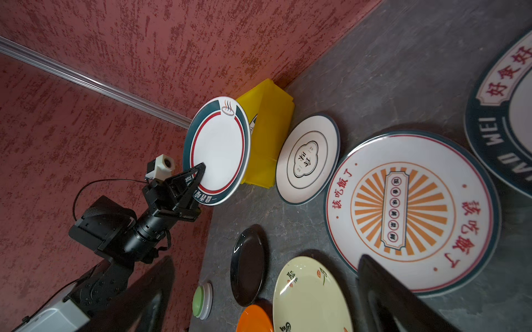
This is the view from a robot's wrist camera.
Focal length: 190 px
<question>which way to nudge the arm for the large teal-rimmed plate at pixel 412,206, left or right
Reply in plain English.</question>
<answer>Right, that's it.</answer>
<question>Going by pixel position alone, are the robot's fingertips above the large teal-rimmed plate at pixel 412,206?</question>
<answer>No.</answer>
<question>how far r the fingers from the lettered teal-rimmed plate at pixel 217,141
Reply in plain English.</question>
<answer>My estimate: 27.2 centimeters.</answer>
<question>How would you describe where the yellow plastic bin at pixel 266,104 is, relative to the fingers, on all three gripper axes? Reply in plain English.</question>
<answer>1.5 centimeters right, 0.2 centimeters up and 38.6 centimeters forward to reach the yellow plastic bin at pixel 266,104.</answer>
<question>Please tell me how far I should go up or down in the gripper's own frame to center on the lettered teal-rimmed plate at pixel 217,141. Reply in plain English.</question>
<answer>The TCP, moving up or down in the gripper's frame to center on the lettered teal-rimmed plate at pixel 217,141, needs to go 3.4 centimeters down.</answer>
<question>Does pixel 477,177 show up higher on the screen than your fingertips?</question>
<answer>Yes.</answer>
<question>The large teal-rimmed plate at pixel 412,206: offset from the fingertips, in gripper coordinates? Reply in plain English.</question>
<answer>Using the gripper's own axes, the move from the fingertips to the large teal-rimmed plate at pixel 412,206 is 17.6 centimeters right, 5.4 centimeters down and 10.7 centimeters forward.</answer>
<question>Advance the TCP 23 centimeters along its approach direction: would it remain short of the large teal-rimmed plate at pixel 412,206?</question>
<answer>no</answer>
